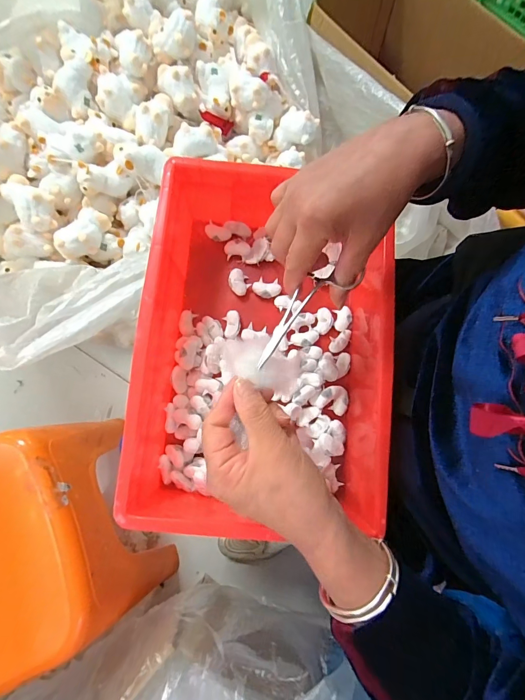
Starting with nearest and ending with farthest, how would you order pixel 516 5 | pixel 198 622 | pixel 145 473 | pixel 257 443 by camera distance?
pixel 257 443, pixel 145 473, pixel 198 622, pixel 516 5

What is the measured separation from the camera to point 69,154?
0.749 meters

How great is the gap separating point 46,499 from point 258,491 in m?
0.403

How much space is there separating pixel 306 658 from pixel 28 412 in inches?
30.98

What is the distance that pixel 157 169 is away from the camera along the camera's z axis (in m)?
0.765

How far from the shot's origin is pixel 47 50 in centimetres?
78.5

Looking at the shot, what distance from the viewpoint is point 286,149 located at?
87.0 centimetres

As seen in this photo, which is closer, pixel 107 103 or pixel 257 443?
pixel 257 443

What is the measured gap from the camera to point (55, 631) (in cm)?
45.3

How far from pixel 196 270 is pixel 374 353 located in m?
0.247

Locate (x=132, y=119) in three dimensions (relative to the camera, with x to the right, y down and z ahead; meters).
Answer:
(-0.295, -0.523, 0.826)

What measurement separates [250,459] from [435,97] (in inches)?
11.85

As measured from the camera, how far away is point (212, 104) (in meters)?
0.842

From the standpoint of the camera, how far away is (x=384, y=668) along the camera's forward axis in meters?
0.252

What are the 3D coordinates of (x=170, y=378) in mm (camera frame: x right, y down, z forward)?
(-107, 34, 412)

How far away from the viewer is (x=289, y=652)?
468mm

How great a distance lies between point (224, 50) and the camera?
925 millimetres

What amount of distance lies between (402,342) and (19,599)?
0.611 m

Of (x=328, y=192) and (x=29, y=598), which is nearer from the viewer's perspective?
(x=328, y=192)

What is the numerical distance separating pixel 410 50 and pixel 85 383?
1190 millimetres

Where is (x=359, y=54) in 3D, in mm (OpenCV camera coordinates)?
(202, -609, 751)

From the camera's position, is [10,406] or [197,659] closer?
[197,659]

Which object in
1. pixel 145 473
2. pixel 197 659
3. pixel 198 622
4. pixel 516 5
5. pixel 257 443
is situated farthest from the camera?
pixel 516 5
